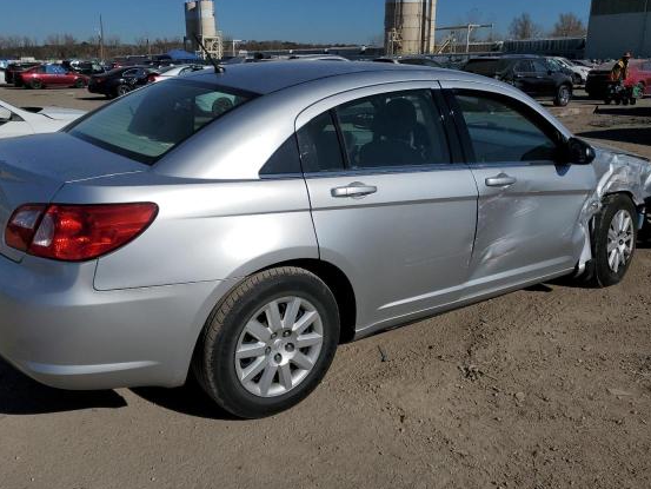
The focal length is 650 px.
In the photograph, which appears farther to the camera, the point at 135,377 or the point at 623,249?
the point at 623,249

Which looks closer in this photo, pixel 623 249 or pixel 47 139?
pixel 47 139

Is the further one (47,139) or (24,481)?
(47,139)

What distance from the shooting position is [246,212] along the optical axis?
2792mm

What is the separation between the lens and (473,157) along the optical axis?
370 cm

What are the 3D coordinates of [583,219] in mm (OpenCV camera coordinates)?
(1748, -168, 4444)

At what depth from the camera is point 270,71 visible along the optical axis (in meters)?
3.56

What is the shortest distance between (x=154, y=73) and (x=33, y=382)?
25565 mm

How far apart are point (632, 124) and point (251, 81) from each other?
1502 centimetres

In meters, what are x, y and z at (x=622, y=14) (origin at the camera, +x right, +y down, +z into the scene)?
(25.29, -19.57, 55.99)

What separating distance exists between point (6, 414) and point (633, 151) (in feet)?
37.5

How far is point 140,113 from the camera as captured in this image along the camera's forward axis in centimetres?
351

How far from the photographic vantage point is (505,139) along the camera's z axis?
158 inches

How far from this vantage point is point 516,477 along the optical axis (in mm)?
2757

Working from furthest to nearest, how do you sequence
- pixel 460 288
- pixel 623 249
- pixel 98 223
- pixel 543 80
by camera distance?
1. pixel 543 80
2. pixel 623 249
3. pixel 460 288
4. pixel 98 223

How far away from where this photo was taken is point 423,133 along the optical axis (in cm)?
357

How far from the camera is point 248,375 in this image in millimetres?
2991

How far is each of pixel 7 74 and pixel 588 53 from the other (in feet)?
157

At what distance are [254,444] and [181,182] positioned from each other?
4.01ft

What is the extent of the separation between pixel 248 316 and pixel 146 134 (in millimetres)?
1079

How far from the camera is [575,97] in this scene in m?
27.1

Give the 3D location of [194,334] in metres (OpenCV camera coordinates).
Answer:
(-0.56, 0.38, 2.78)

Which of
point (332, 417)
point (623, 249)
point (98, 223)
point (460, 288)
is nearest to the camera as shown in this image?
point (98, 223)
